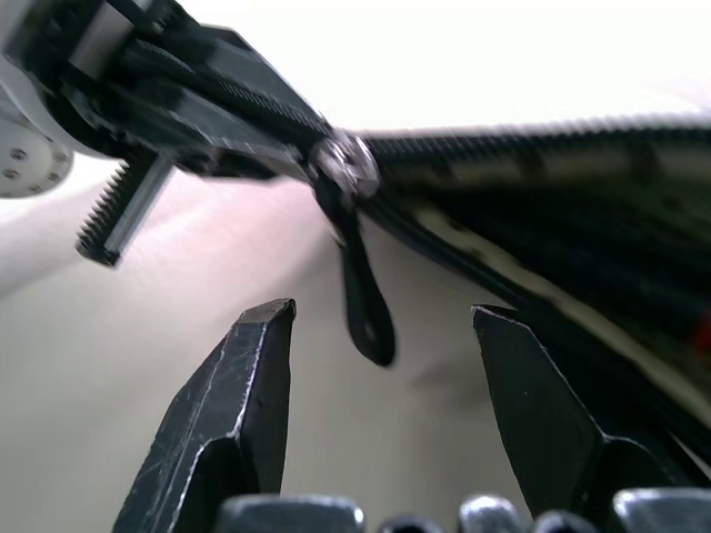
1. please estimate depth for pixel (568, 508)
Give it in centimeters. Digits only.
6.5
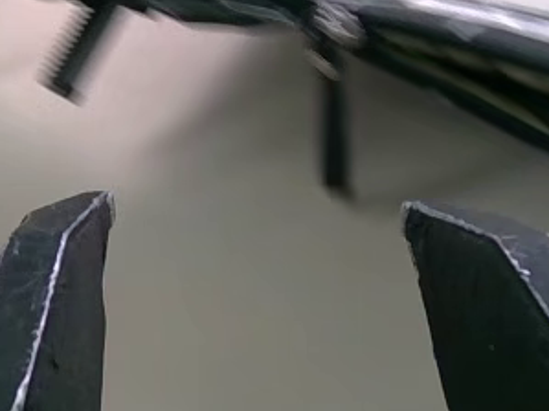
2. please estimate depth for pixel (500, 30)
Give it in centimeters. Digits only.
20.9
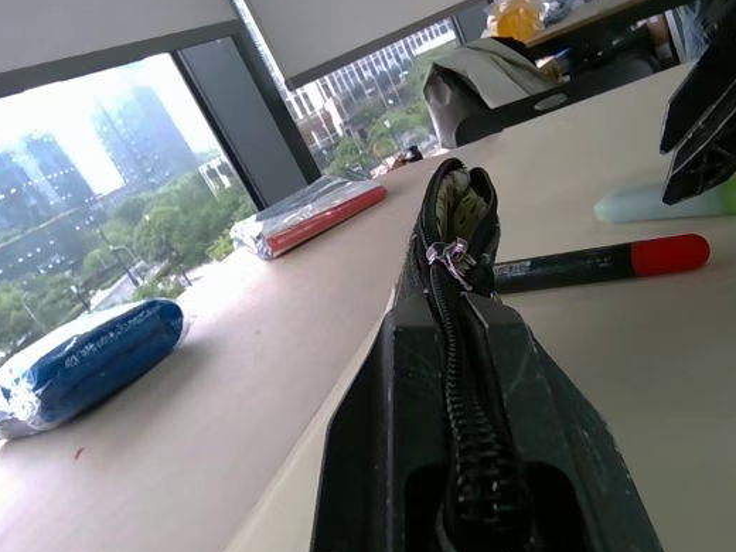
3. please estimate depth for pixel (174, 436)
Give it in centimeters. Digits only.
36.7
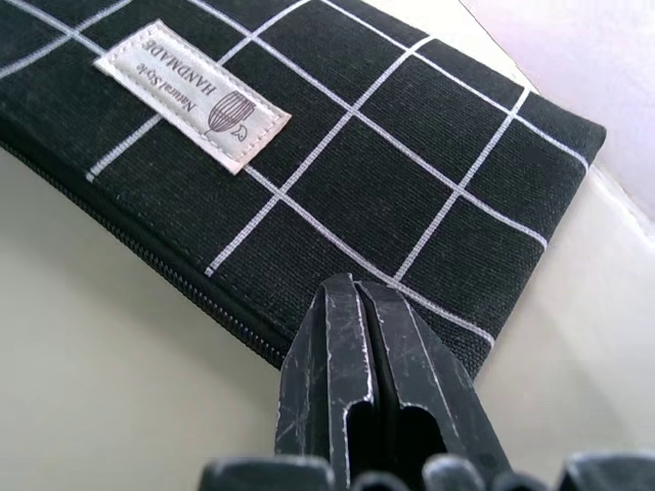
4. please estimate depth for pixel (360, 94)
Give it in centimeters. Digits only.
13.0
